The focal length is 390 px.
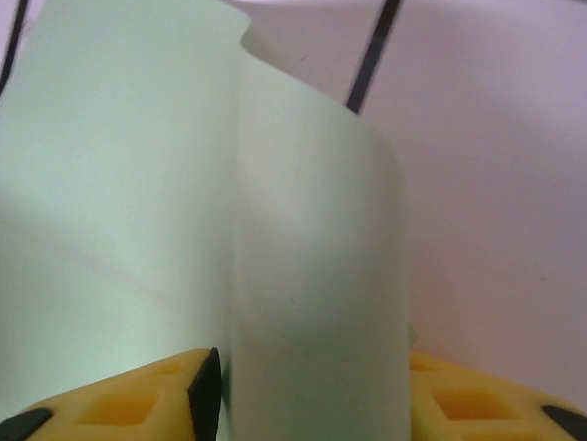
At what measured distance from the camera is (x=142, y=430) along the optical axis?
58mm

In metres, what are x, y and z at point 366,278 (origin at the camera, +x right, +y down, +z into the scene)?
(0.013, 0.010, 0.071)

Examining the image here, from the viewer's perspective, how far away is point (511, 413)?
6.2cm

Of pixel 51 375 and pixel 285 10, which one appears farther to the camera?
pixel 51 375

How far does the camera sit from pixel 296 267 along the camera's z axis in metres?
0.071

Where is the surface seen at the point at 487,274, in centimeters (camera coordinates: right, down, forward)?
(4.3, 1.2, 8.8)

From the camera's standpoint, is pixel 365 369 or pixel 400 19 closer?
pixel 365 369

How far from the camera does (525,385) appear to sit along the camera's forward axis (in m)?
0.088

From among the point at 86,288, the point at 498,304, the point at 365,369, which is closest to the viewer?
the point at 365,369

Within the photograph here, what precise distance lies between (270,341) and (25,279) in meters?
0.088

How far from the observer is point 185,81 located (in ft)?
0.332

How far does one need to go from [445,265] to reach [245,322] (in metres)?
0.047

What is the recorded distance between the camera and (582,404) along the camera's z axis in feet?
0.282

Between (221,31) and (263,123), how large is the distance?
0.107ft

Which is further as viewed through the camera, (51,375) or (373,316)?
(51,375)

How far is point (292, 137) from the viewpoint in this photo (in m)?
0.078

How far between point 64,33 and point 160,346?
9.1 centimetres

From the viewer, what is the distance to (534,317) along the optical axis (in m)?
0.087

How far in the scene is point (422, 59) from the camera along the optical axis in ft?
0.291

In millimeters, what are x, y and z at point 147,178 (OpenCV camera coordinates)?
(-39, -11, 105)

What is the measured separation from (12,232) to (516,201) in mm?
137

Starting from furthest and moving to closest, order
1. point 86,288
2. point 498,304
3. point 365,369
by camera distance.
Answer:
point 86,288, point 498,304, point 365,369

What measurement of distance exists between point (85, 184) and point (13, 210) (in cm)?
2.7
